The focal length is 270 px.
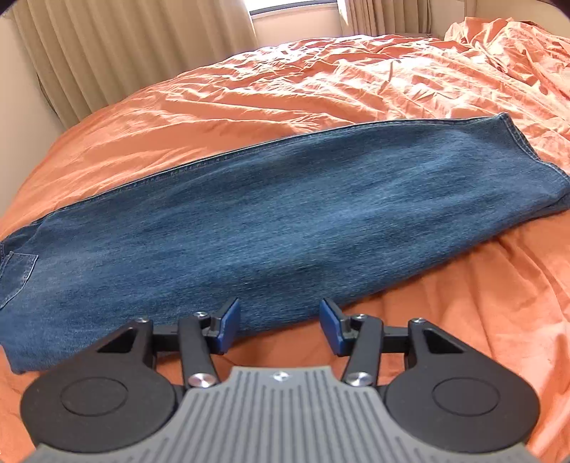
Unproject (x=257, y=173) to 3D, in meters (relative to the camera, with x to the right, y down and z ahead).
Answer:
(-0.029, -0.073, 0.289)

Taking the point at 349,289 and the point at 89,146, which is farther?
the point at 89,146

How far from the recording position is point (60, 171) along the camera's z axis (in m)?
0.489

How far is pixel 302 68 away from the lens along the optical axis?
562mm

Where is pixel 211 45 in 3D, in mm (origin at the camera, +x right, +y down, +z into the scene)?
(-395, -1065, 1137)

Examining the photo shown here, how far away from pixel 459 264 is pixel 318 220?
12.6 cm

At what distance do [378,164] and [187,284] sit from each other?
0.724ft

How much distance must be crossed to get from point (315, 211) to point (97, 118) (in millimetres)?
979

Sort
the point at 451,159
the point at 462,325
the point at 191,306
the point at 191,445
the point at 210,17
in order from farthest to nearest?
the point at 210,17, the point at 451,159, the point at 191,306, the point at 462,325, the point at 191,445

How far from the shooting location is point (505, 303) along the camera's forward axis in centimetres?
13.9

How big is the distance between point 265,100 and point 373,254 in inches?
14.08

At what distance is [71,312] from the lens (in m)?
0.204

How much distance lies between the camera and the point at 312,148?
0.294 meters

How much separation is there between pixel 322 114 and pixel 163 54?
1340mm

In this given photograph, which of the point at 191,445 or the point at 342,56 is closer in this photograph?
the point at 191,445

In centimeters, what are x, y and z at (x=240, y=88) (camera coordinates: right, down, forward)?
(-9.5, -33.5, 52.0)

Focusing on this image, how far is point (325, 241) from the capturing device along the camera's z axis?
8.23 inches

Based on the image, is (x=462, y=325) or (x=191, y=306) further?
(x=191, y=306)

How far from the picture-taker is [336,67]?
0.495 metres

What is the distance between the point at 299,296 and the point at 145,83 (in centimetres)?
160.4

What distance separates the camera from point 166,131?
412 mm

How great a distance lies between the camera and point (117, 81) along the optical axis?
114.1 centimetres

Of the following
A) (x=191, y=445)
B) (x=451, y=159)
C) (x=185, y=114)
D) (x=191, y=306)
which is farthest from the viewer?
(x=185, y=114)
